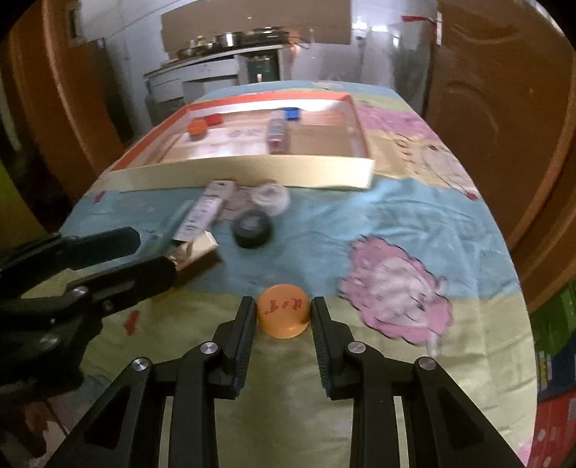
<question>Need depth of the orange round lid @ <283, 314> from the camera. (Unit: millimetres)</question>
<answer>The orange round lid @ <283, 314> sits about 114 millimetres away.</answer>
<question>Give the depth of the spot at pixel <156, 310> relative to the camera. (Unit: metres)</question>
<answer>0.135 metres.</answer>
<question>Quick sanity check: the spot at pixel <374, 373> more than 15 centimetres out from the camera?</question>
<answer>No.</answer>
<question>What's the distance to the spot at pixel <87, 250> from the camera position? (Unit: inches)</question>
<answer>Approximately 4.1 inches.</answer>
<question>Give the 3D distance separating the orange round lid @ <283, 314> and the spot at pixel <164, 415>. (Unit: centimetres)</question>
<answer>approx 9.6 centimetres</answer>
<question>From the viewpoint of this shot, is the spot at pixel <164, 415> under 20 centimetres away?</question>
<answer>Yes.</answer>
